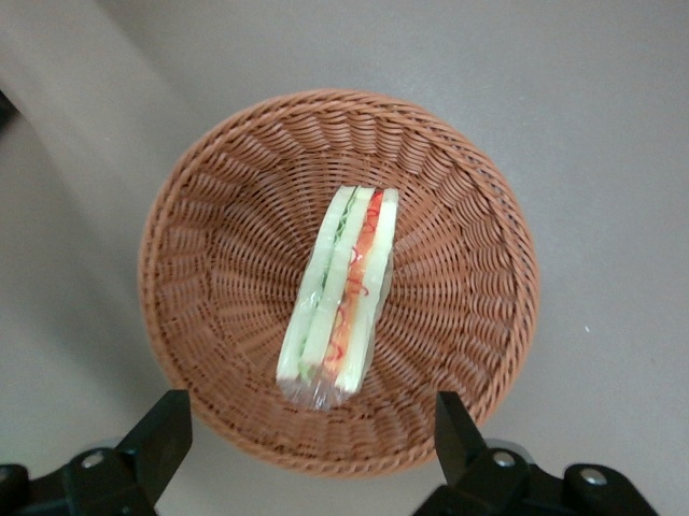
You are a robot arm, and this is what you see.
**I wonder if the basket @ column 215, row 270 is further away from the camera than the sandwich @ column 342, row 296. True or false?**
True

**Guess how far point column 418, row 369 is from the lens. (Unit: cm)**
It's roughly 35.2 cm from the lens.

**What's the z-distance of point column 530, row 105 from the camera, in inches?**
About 12.3 in from the camera.

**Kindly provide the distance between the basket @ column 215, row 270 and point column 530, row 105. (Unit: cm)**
Around 28.1 cm.

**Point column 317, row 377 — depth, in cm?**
Approximately 23.5 cm.

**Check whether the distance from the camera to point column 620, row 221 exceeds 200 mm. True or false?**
True

